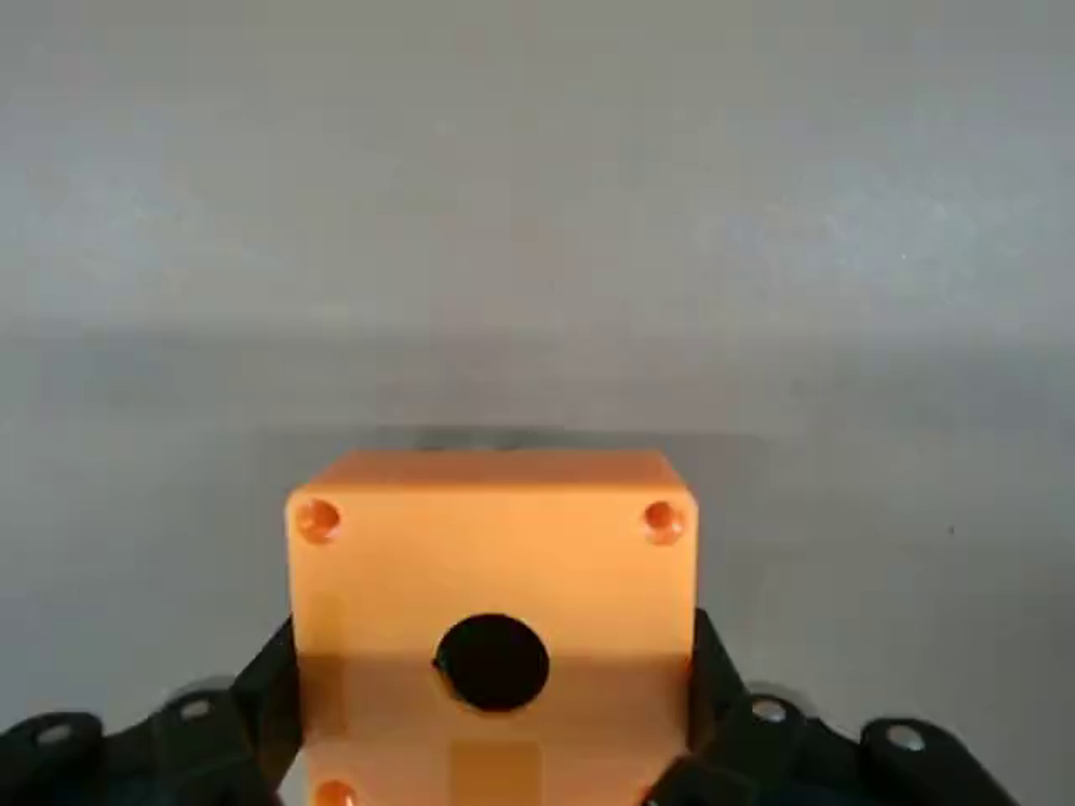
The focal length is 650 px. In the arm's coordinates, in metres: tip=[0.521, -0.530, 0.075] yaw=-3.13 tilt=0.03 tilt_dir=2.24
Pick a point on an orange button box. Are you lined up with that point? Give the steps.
Orange button box: at (491, 603)
Where the gripper would land: (505, 623)
Offset right in the picture ≈ -0.001 m
Offset up in the picture ≈ 0.020 m
Picture right, in the arm's axes = (cos(yaw), sin(yaw)) = (cos(-3.13), sin(-3.13)) = (-1.000, -0.012)
Picture up, in the arm's axes = (-sin(yaw), cos(yaw)) = (0.012, -1.000)
Move = offset right * picture right + offset up * picture up = -0.001 * (-1.000, -0.012) + 0.020 * (0.012, -1.000) = (0.001, -0.020) m
New position = tip + move = (0.521, -0.530) + (0.001, -0.020) = (0.522, -0.550) m
Distance to move = sqrt(0.001^2 + (-0.020)^2) = 0.02002 m
Lined up (within 0.02 m)? 0.02002 >= 0.02, so no
